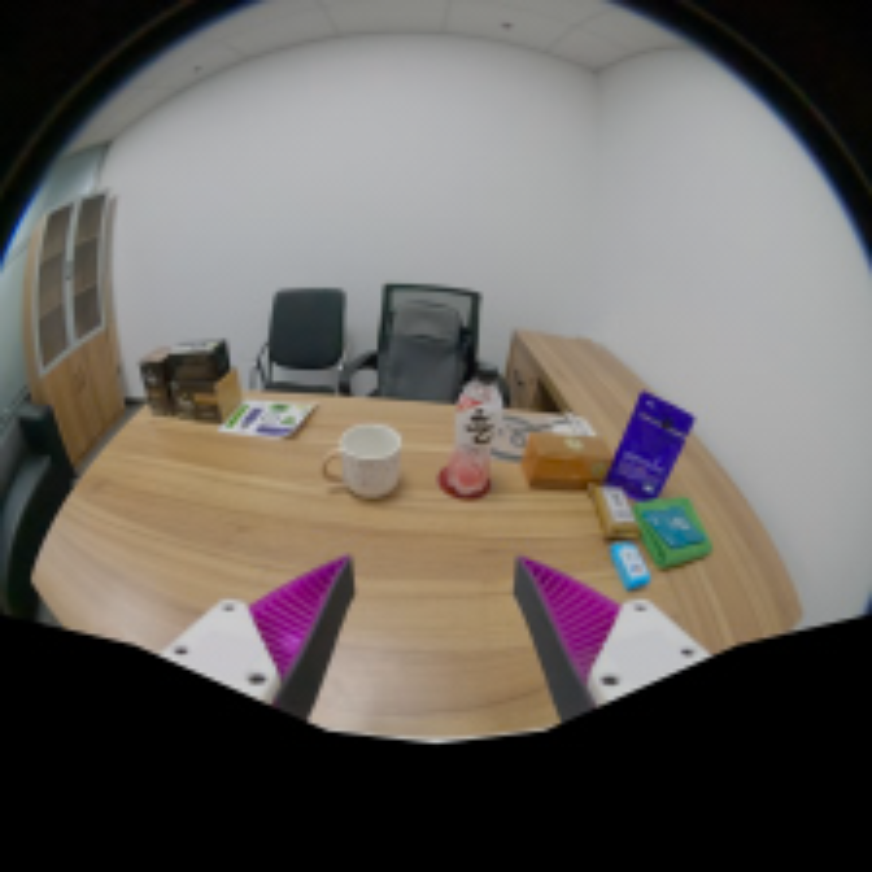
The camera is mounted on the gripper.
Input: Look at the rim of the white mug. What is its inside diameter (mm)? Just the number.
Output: 85
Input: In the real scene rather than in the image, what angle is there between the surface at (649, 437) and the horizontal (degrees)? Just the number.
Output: 81
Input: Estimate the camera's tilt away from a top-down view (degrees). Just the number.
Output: 56
